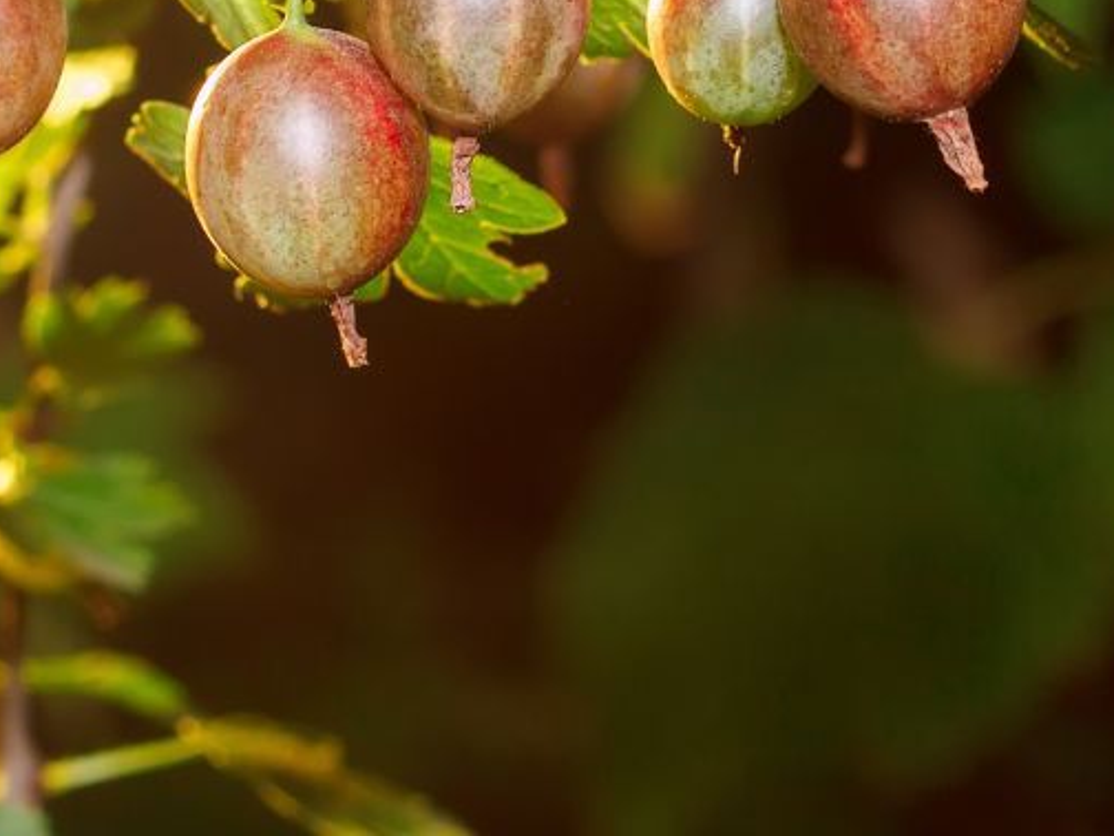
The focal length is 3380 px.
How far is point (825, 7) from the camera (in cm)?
25.4
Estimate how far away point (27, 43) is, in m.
0.258
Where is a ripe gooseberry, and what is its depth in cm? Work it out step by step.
Position in the image: (306, 169)
Endpoints: (272, 32), (354, 366)
Size in pixels = sqrt((354 - 272)^2 + (366 - 32)^2) = 344 px
Actual size ≈ 2.6 cm
Distance = focal length * actual size / size in pixels = 3380 * 2.6 / 344 = 25.5 cm
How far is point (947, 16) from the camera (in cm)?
25.2
